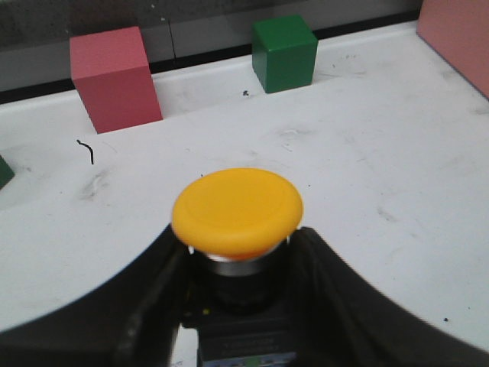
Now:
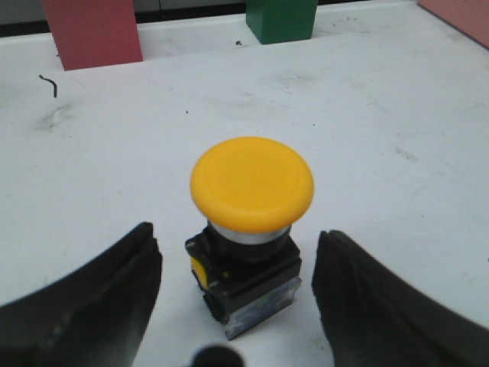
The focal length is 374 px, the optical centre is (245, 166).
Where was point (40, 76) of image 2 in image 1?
[78, 141]
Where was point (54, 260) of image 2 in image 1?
hidden
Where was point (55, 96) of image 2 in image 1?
[92, 163]
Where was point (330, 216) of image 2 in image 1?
hidden
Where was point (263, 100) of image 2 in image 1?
[266, 159]
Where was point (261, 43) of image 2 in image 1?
[266, 92]
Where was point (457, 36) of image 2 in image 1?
[449, 74]
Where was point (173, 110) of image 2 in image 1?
[190, 174]
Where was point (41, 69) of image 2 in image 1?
[77, 132]
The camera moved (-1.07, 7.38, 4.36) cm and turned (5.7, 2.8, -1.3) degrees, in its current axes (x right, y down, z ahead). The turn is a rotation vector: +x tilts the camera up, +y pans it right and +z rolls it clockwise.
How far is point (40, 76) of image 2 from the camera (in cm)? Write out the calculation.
Same point in image 1: (78, 141)
Lens distortion: small
With the camera's turn undone = (78, 141) rotated by (-5.7, -2.8, 1.3) degrees = (56, 174)
Parallax in y = 174 - 76 = 98 px
Pixels from centre = 174 - 166 = 8 px
Depth = (focal length × move down - pixels from centre × move ahead) / parallax = (374 × 7.38 - 8 × 4.36) / 98 = (2760.12 - 34.88) / 98 = 2725.24 / 98 = 27.8 cm
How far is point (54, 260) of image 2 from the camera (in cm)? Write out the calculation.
Same point in image 1: hidden, so can't triangulate
Estimated depth ≈ 17.0 cm
